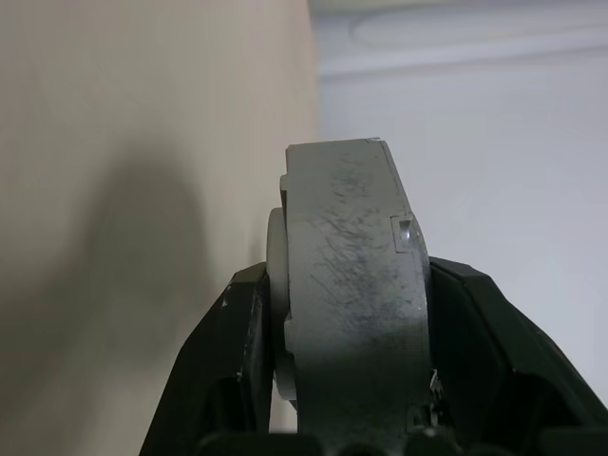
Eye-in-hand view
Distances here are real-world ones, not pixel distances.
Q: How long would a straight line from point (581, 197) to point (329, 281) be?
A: 974 millimeters
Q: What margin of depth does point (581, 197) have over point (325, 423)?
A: 751 millimeters
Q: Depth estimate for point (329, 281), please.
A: 80 millimeters
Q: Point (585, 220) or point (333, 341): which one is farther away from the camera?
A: point (585, 220)
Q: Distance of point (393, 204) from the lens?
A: 90 millimeters
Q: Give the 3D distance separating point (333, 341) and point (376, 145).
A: 57 millimeters
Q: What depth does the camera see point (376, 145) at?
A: 106 millimeters
